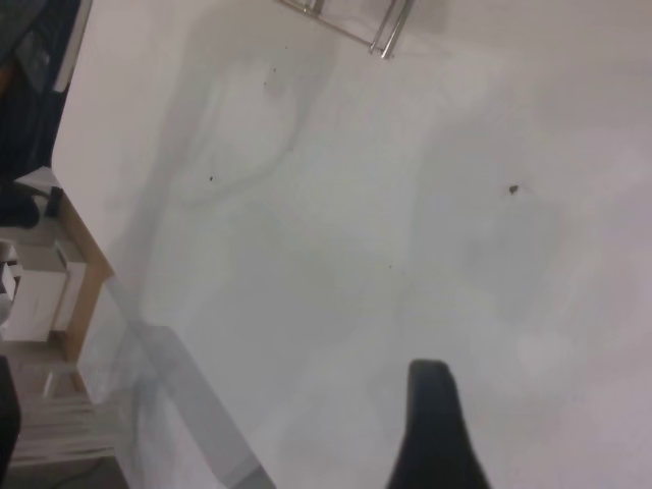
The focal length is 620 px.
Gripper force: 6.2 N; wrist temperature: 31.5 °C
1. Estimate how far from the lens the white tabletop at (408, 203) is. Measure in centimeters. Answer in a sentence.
Relative to the camera, the white tabletop at (408, 203) sits at a depth of 34.2 cm.
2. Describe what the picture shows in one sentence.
A camera looks down on a white surface with a few specks, part of a metal wire object at the top, a blurry dark gripper finger at the bottom and some clutter on the left.
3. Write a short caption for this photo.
A mostly bare, pale surface seen from above, with a few dark specks on it.
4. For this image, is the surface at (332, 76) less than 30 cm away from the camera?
No
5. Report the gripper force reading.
6.2 N
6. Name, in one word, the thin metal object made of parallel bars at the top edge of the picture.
Rack
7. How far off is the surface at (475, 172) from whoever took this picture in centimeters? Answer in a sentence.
The range from the camera to the surface at (475, 172) is 31.0 cm.
